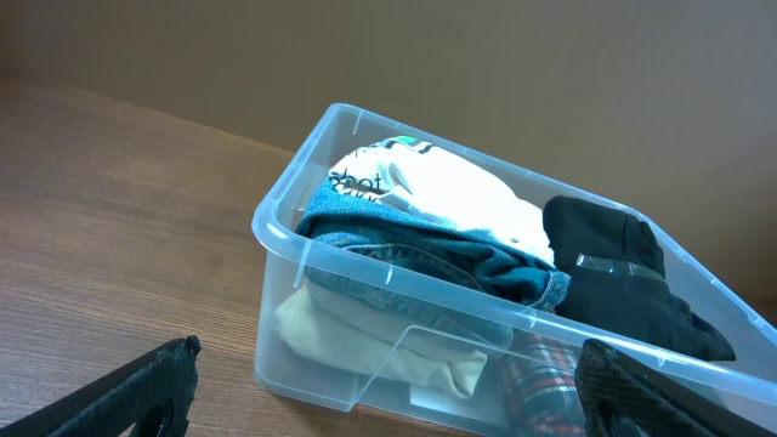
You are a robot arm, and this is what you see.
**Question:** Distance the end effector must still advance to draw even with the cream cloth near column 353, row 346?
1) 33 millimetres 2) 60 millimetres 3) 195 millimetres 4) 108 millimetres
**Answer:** 4

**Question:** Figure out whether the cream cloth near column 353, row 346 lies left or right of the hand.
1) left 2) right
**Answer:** 1

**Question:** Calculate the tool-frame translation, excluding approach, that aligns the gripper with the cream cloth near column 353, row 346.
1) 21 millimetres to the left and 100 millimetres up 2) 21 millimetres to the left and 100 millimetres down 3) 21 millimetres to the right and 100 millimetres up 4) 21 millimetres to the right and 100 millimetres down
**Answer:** 2

